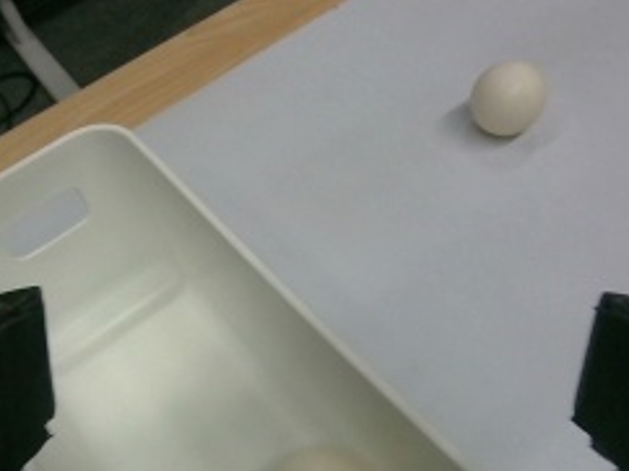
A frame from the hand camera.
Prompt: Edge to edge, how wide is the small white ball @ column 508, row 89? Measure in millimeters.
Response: 38

